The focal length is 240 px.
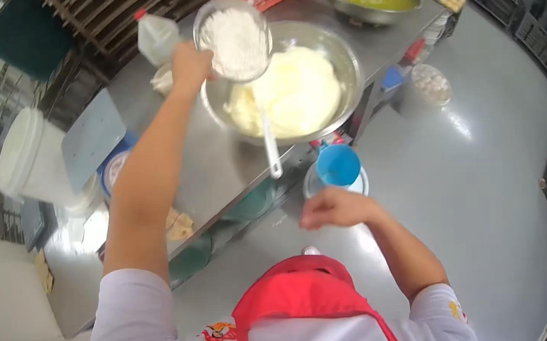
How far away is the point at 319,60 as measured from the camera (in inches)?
24.41

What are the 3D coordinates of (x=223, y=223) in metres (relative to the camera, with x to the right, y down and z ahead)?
(-0.254, 0.271, 1.168)

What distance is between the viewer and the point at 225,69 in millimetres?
445

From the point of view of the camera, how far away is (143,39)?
63.0 centimetres

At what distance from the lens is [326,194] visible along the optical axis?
39.2cm

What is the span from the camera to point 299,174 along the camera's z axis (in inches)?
53.12

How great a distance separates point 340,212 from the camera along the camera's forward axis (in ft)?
1.20

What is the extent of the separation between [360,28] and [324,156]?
0.52 m

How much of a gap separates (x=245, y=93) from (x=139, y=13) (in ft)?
1.62

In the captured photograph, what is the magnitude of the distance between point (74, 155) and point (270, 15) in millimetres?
923

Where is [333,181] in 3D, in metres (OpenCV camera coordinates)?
(0.227, 0.040, 0.866)

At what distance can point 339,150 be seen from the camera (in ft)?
2.75

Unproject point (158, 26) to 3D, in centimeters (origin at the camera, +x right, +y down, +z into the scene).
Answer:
(-38.4, -50.6, 62.8)

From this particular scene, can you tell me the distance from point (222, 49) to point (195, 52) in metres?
0.11

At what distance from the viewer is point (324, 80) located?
0.61 m

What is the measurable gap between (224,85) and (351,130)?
0.88 m

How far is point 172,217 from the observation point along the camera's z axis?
59.4 centimetres
